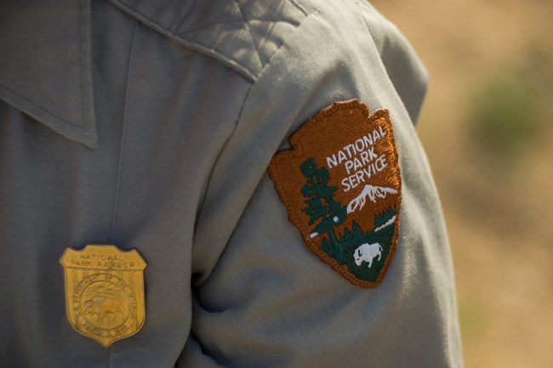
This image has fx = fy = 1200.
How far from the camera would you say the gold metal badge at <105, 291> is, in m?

0.659

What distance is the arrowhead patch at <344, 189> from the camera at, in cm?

65.4

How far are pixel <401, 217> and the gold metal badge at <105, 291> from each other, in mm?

172

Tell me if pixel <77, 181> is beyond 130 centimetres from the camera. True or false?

false

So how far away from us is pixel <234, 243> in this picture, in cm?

64.8

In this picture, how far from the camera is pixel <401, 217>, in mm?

680

